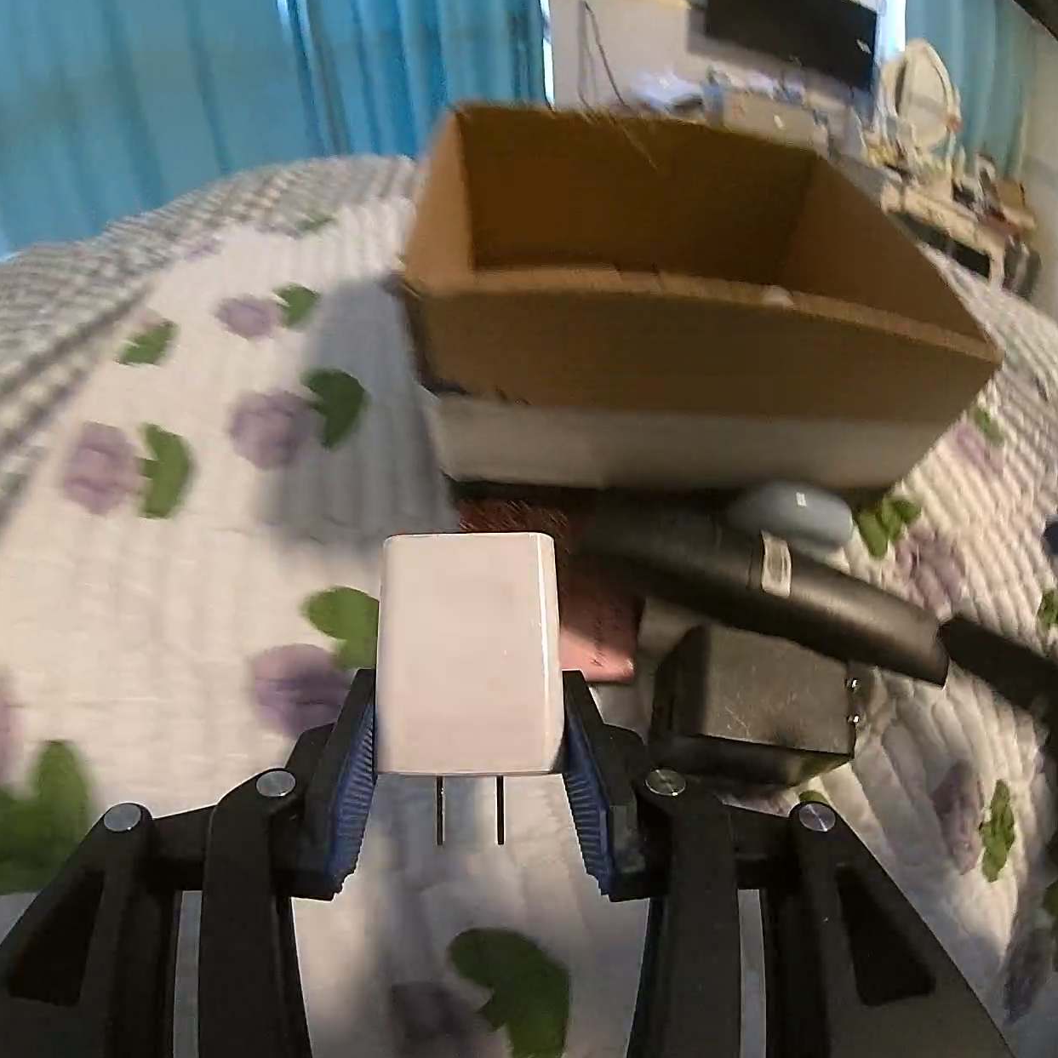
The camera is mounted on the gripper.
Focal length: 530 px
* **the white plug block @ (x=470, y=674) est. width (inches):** 1.3
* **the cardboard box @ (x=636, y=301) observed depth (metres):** 0.111
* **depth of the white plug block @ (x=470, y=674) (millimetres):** 93
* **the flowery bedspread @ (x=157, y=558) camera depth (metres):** 0.148
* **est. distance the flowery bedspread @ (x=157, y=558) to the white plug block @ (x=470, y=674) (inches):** 4.6
